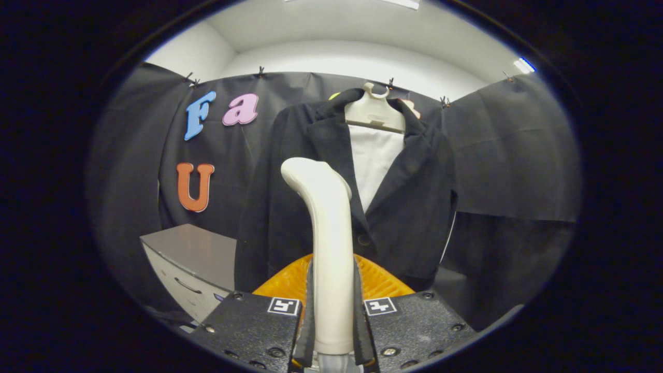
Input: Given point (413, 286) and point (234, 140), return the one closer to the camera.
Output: It looks like point (413, 286) is nearer.
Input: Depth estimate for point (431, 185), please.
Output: It's roughly 11.4 inches from the lens.
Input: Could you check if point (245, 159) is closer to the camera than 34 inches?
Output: Yes
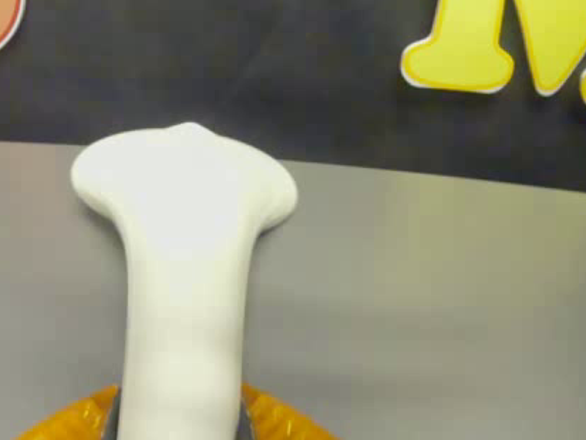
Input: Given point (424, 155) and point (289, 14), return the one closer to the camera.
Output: It looks like point (289, 14) is nearer.
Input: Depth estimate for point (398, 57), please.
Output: It's roughly 15.6 inches from the lens.
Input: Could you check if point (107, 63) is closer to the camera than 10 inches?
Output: No
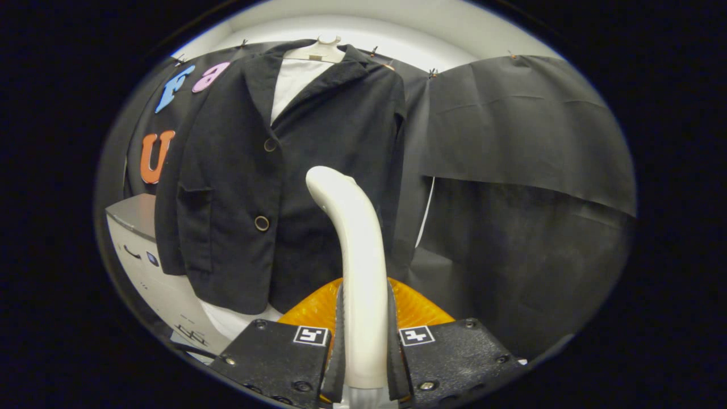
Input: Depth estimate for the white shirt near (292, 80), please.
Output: It's roughly 8.9 inches from the lens.
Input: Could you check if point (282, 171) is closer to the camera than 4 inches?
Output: No
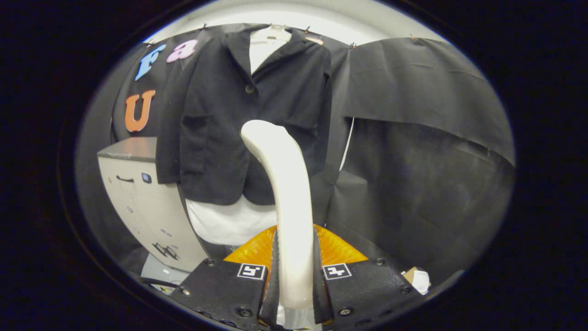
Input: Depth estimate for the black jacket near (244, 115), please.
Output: It's roughly 12.1 inches from the lens.
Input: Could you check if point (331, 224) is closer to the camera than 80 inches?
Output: Yes
